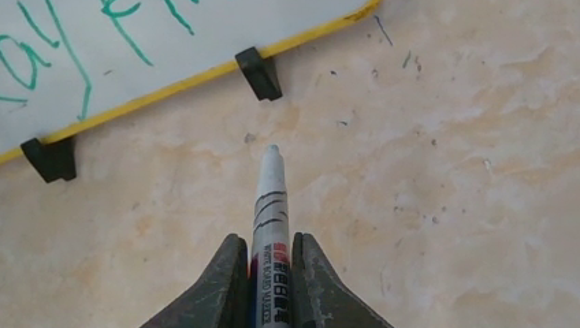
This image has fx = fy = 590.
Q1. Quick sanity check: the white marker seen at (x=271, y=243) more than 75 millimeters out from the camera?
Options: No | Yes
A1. Yes

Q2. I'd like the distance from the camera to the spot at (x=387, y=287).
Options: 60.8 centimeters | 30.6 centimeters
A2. 30.6 centimeters

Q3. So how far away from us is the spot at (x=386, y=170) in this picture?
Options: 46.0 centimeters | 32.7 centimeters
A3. 32.7 centimeters

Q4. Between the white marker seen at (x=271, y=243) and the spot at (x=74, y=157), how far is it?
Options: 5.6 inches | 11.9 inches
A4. 11.9 inches

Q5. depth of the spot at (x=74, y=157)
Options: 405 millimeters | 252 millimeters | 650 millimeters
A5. 405 millimeters

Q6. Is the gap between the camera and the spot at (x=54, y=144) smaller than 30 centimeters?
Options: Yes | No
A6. No

